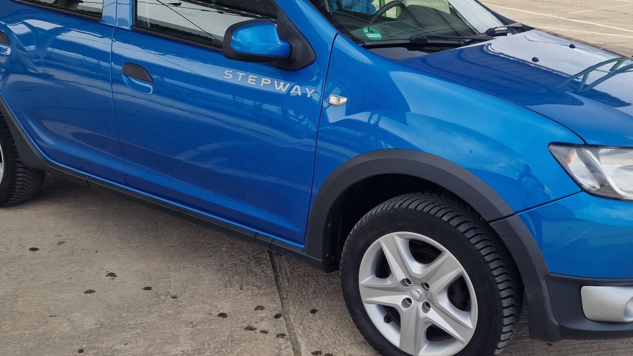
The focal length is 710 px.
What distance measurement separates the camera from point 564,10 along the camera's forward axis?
56.6 feet

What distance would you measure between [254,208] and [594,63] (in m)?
1.50

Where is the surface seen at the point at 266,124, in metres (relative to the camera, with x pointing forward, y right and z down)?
(2.67, -0.19, -0.20)

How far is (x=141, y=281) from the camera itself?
331 centimetres

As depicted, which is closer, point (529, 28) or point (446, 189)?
point (446, 189)

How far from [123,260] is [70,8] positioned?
123 cm

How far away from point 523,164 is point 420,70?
1.63ft

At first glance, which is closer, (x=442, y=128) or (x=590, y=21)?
(x=442, y=128)

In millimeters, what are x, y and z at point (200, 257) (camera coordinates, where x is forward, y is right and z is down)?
(3568, -574, 393)

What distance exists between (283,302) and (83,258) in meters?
1.08

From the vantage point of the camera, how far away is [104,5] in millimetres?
3171

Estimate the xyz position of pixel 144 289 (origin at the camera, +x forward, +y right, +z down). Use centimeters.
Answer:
(325, -77, 50)

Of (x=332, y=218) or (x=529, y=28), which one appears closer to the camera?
(x=332, y=218)

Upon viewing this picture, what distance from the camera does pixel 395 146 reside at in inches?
92.9

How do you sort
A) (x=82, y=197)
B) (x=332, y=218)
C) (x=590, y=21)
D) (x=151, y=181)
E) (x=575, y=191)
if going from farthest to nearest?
(x=590, y=21)
(x=82, y=197)
(x=151, y=181)
(x=332, y=218)
(x=575, y=191)

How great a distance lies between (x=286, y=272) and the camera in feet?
11.3

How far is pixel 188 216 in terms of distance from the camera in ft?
10.2

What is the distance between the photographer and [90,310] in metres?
3.06

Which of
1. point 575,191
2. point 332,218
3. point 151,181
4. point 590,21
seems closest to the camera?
point 575,191

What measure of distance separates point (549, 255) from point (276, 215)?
3.55 feet

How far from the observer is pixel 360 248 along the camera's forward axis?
2.59 m

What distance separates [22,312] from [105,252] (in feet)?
2.09

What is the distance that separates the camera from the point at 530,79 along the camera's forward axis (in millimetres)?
2462
